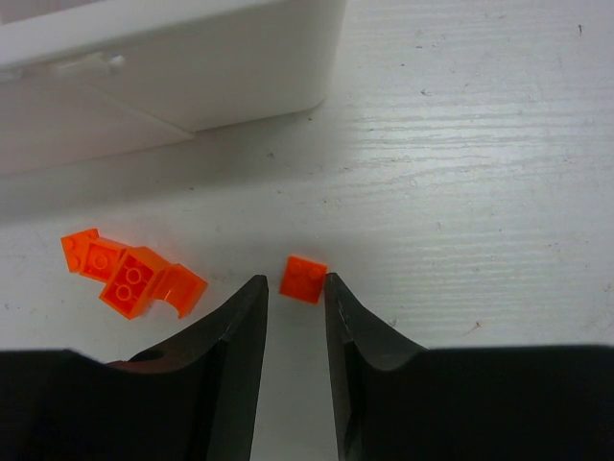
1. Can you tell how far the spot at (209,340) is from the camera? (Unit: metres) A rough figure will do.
The depth is 0.08m.
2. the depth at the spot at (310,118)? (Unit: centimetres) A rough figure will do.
15cm.
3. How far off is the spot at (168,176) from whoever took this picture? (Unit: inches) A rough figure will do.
Roughly 6in.
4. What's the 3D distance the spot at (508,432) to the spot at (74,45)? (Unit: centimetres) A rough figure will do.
Around 8cm, point to point.
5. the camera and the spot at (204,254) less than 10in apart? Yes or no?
Yes
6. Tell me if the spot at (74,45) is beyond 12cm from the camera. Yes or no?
No
